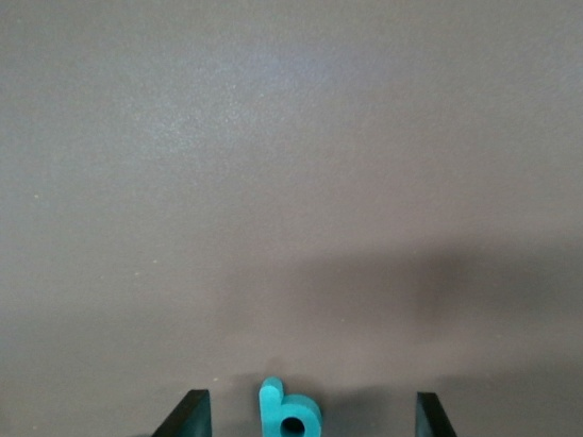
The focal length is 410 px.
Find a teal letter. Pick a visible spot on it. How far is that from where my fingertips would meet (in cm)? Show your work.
Where the fingertips would meet: pixel (316, 406), depth ≈ 16.4 cm
Teal letter: pixel (292, 417), depth ≈ 17.5 cm
Forward = object depth − fingertip depth = 17.5 − 16.4 = 1.1 cm
Right of the fingertips ≈ -1.1 cm
Down from the fingertips ≈ 0.9 cm
Straight-line distance = √(forward² + right² + down²) = √(1.1² + (-1.1)² + 0.9²) = 1.8 cm
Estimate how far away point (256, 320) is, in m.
0.171
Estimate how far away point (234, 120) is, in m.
0.160
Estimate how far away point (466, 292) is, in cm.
16.6
